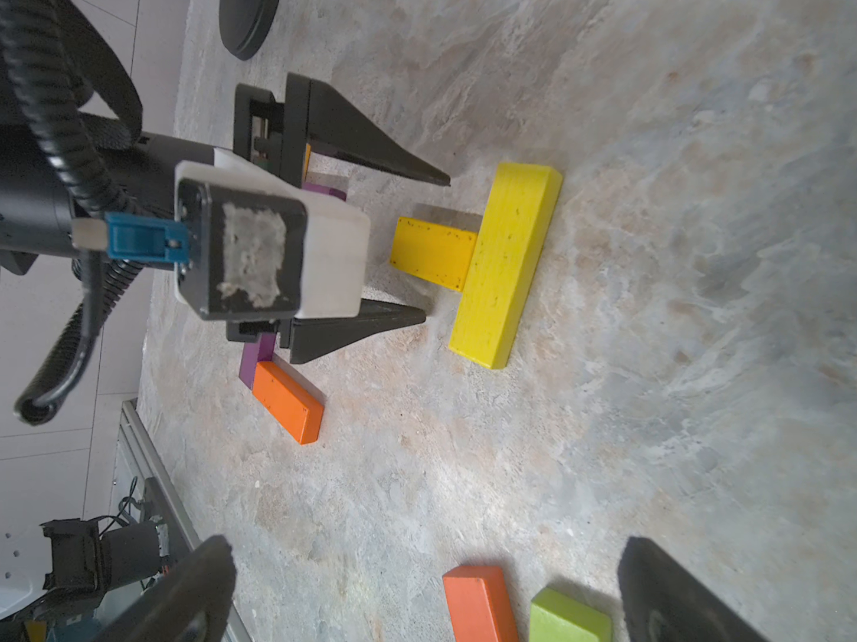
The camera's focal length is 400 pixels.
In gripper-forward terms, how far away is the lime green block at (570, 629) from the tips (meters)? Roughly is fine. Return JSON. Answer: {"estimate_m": 0.03}
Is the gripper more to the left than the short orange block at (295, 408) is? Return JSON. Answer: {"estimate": false}
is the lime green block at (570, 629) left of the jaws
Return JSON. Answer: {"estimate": false}
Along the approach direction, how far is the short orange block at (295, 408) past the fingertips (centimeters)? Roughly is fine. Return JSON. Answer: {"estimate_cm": 19}
